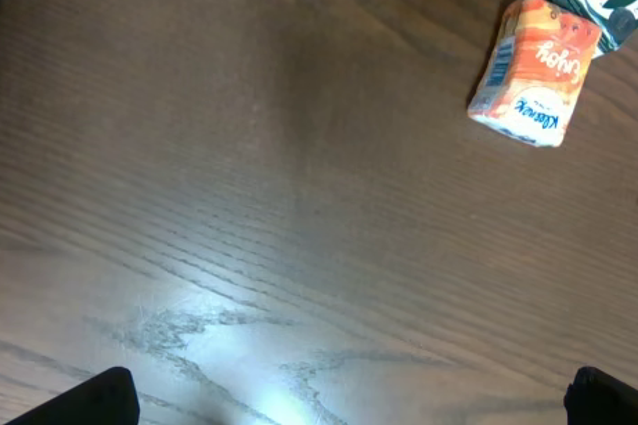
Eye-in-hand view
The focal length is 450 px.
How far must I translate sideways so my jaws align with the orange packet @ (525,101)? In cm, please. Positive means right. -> 10.0
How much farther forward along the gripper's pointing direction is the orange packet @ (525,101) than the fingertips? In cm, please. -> 18.8
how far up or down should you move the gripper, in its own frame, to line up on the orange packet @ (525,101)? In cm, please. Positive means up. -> 2.9
